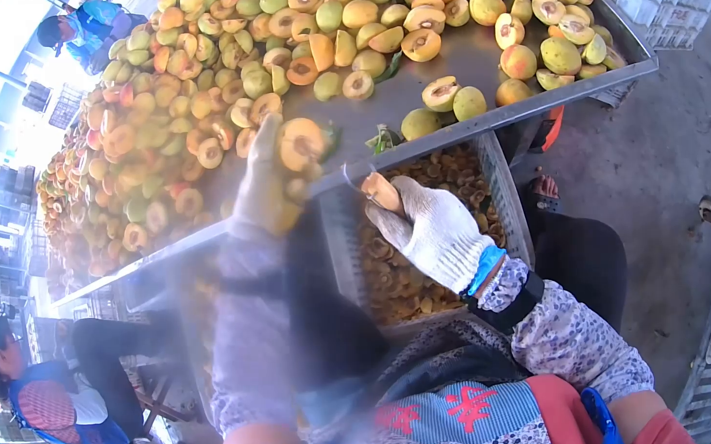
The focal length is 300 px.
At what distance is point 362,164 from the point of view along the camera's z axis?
0.425m

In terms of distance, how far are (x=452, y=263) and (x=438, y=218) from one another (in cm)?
4.4

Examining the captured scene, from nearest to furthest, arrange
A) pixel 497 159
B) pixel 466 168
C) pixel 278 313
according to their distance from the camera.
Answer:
pixel 278 313 < pixel 497 159 < pixel 466 168

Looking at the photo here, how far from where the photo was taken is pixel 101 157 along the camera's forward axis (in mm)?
516

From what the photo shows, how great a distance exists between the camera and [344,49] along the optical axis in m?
0.420

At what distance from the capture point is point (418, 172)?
0.665 m

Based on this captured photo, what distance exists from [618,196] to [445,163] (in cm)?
46.6

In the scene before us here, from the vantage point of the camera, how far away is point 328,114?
46.6cm

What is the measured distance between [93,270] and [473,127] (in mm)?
917

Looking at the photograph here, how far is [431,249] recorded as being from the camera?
10.62 inches

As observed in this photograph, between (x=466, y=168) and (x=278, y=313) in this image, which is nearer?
(x=278, y=313)

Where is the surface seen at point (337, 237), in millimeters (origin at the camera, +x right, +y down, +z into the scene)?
(-33, 29, 557)

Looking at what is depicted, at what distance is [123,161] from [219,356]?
0.510 meters

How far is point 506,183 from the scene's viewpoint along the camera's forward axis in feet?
1.536

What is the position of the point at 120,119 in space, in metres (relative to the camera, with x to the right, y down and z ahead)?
(-0.499, -0.212, 0.460)

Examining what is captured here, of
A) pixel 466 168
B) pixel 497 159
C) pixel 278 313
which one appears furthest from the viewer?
pixel 466 168

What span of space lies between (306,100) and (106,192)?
53.0 centimetres

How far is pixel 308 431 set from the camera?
0.326 meters

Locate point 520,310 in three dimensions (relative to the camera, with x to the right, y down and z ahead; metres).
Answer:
(0.156, 0.085, 0.242)

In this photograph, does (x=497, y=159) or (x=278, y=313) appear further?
(x=497, y=159)

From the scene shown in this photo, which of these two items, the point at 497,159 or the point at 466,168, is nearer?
the point at 497,159

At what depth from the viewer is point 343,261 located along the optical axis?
560 mm

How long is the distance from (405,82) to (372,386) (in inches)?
17.95
